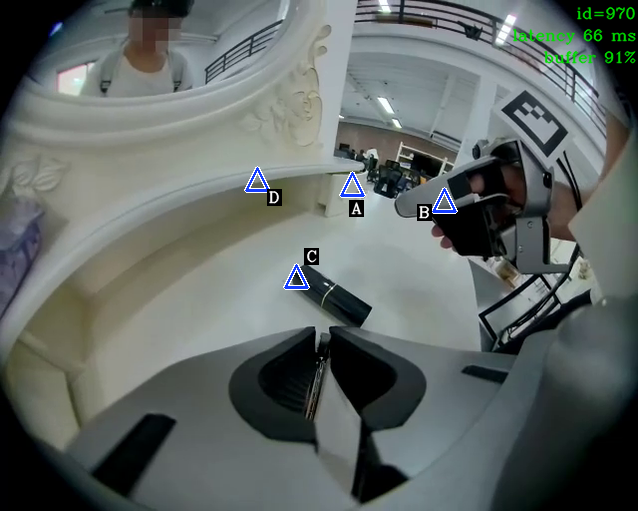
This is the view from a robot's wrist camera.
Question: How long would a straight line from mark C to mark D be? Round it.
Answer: around 4 inches

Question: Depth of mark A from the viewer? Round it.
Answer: around 10 inches

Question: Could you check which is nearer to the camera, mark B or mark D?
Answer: mark B

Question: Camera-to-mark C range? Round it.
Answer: around 5 inches

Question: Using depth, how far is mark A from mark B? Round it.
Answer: around 7 inches

